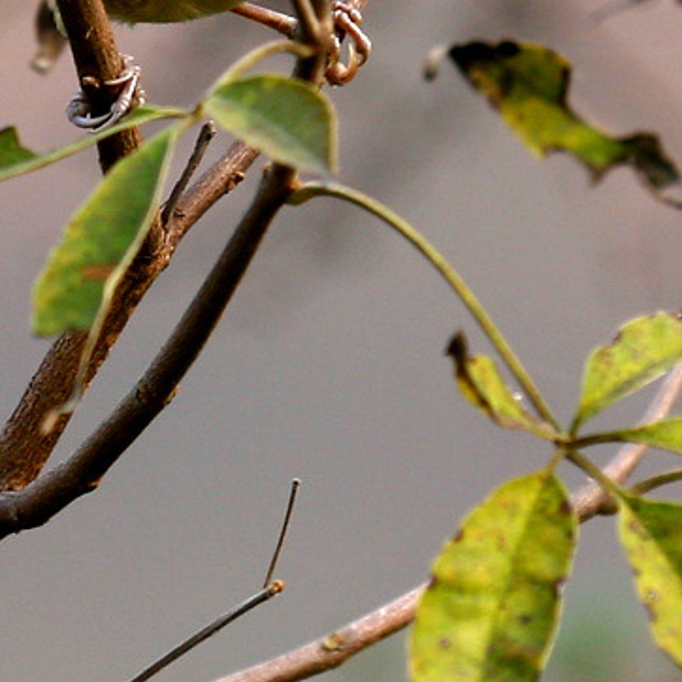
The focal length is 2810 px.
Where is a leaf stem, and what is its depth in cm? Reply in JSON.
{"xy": [447, 276], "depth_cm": 40.5}
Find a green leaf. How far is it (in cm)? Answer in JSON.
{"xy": [492, 622], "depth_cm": 38.6}
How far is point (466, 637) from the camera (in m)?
0.385
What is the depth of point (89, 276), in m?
0.381
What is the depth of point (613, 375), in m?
0.409
